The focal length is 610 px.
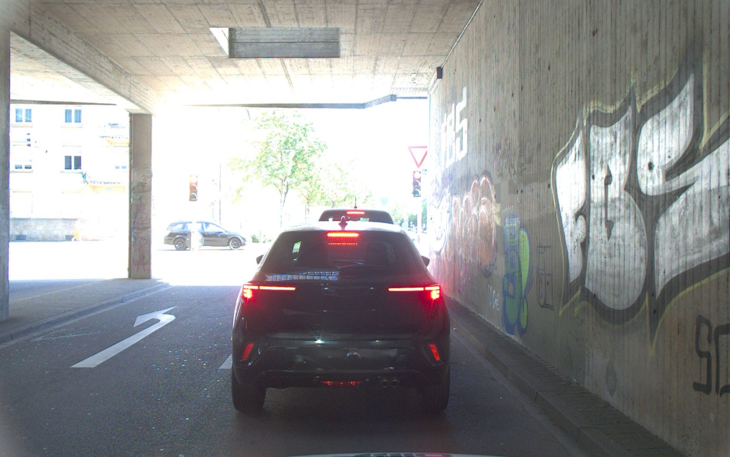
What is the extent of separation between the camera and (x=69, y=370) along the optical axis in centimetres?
639

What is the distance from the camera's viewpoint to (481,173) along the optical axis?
394 inches

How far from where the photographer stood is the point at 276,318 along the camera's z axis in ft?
15.3

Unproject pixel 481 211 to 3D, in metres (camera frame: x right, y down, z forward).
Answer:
(1.82, -0.21, 10.05)

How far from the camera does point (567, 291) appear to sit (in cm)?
622

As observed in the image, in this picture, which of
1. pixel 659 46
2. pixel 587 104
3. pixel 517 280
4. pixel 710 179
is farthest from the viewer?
pixel 517 280

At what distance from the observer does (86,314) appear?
1015 centimetres

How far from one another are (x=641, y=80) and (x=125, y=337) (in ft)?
22.5

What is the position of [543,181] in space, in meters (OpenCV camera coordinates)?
(1.95, -0.46, 6.95)

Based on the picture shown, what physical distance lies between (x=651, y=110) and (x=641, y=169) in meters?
0.42

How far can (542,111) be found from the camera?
703 centimetres

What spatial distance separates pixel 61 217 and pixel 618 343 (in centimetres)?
4945

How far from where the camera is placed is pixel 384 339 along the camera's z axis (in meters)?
4.54

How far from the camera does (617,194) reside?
199 inches

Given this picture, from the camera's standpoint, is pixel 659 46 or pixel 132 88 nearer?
pixel 659 46

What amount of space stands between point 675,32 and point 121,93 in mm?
11990

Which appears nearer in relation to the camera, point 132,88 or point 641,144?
point 641,144

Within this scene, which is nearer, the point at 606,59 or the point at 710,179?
the point at 710,179

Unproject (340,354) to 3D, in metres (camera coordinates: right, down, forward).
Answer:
(-0.22, 0.87, 4.35)

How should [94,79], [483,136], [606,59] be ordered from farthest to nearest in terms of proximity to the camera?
[94,79], [483,136], [606,59]

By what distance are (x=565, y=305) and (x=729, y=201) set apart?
2.77m

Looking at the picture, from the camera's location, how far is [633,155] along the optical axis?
4777 millimetres

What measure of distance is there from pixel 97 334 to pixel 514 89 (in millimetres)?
6496
